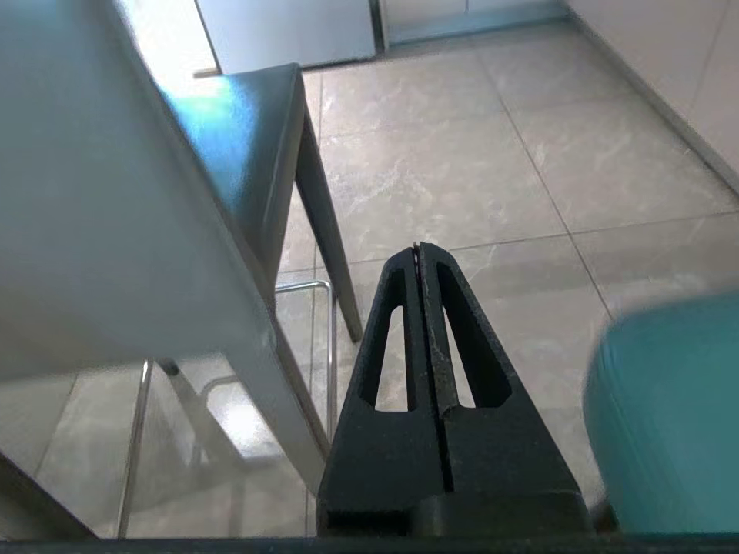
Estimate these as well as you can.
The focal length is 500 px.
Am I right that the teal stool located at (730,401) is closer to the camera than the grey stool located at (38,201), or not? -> Yes
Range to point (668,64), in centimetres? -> ~125.7 centimetres
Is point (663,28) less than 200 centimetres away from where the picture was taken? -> Yes
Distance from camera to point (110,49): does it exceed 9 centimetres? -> Yes
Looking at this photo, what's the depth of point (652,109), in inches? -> ~56.7 inches
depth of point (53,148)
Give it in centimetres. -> ~23.2 centimetres
